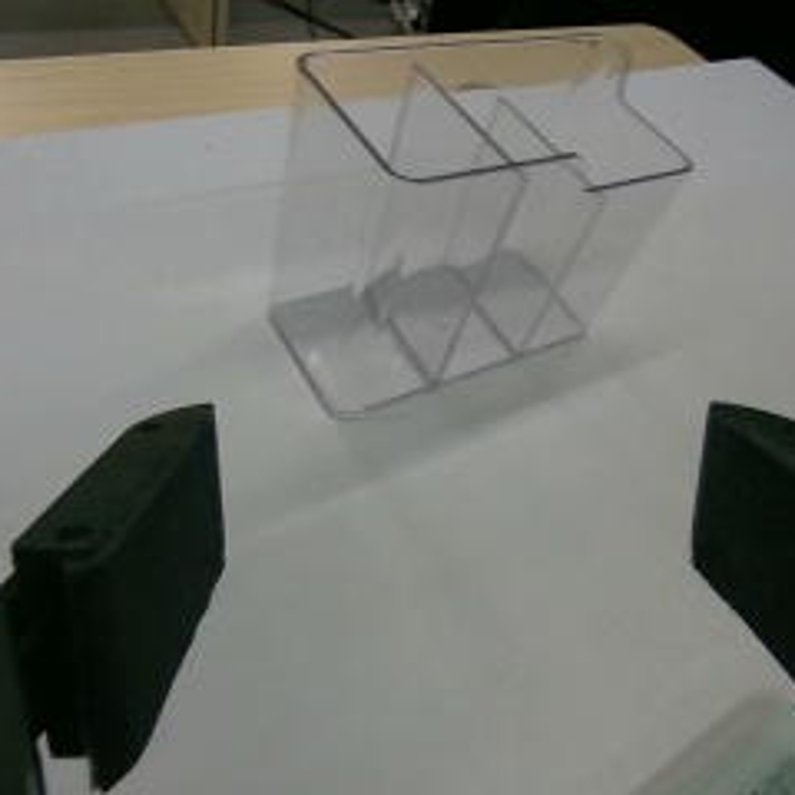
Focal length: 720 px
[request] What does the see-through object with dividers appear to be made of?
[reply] Clear plastic
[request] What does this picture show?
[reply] A clear, divided container stands on a white surface over a light wooden table, with two dark gripper fingers in the foreground.
[request] Would the organizer at (465, 250) make it through a 6.5cm-wide passage? Yes or no?
[reply] No.
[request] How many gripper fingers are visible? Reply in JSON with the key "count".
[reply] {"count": 2}
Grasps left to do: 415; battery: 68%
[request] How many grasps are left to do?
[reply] There are 415 grasps left to do.
